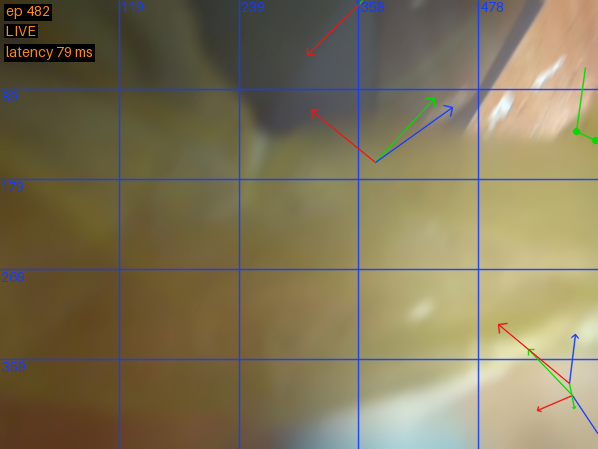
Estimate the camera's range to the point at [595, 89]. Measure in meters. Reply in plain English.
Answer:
Roughly 0.163m.
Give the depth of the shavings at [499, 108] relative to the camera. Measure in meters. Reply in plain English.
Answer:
0.171m or so.
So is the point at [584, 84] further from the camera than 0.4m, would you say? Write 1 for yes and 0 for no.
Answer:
0
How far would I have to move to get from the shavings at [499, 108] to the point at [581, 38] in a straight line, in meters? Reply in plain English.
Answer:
It comes to 0.052m.
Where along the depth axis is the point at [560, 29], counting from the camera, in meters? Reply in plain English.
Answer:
It's roughly 0.171m from the lens.
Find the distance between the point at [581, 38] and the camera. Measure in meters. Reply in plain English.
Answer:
0.168m or so.
